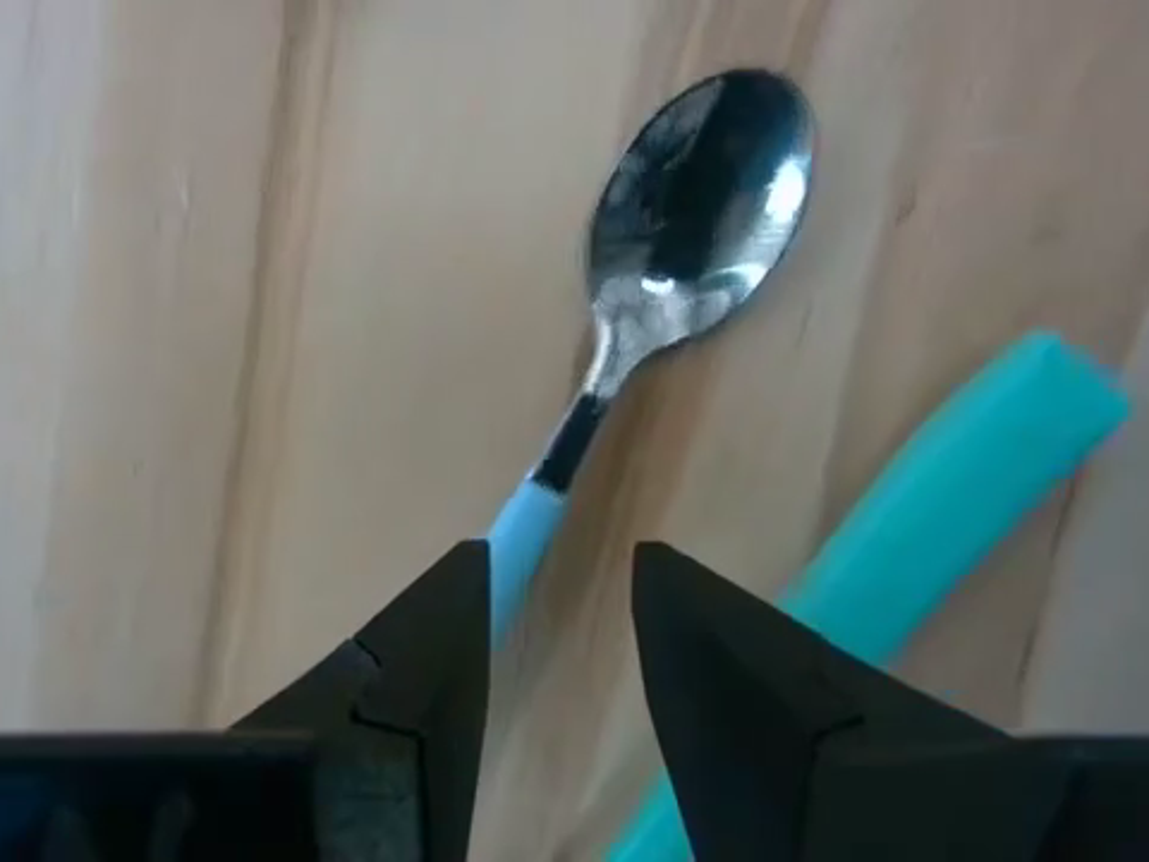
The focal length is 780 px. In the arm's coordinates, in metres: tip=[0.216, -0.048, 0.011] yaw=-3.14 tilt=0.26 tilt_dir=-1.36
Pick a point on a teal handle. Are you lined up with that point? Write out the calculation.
Teal handle: at (929, 489)
Where the gripper would land: (560, 541)
Gap right in the image ≈ 0.056 m
Gap up in the image ≈ 0.010 m
Image right, in the arm's axes = (cos(yaw), sin(yaw)) = (cos(-3.14), sin(-3.14)) = (-1.000, -0.002)
Image up, in the arm's axes = (-sin(yaw), cos(yaw)) = (0.002, -1.000)
Move = gap right × image right + gap up × image up = 0.056 × (-1.000, -0.002) + 0.010 × (0.002, -1.000) = (-0.056, -0.010) m
New position = tip + move = (0.216, -0.048) + (-0.056, -0.010) = (0.160, -0.058) m
Length of the move = √((-0.056)² + (-0.010)²) = 0.057 m
Lined up (within 0.02 m)? 0.057 ≥ 0.02, so no
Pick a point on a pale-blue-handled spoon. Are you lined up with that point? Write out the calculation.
Pale-blue-handled spoon: at (681, 216)
Where the gripper would land: (560, 541)
Gap right in the image ≈ 0.018 m
Gap up in the image ≈ 0.051 m
Image right, in the arm's axes = (cos(yaw), sin(yaw)) = (cos(-3.14), sin(-3.14)) = (-1.000, -0.002)
Image up, in the arm's axes = (-sin(yaw), cos(yaw)) = (0.002, -1.000)
Move = gap right × image right + gap up × image up = 0.018 × (-1.000, -0.002) + 0.051 × (0.002, -1.000) = (-0.018, -0.051) m
New position = tip + move = (0.216, -0.048) + (-0.018, -0.051) = (0.198, -0.099) m
Length of the move = √((-0.018)² + (-0.051)²) = 0.054 m
Lined up (within 0.02 m)? 0.054 ≥ 0.02, so no
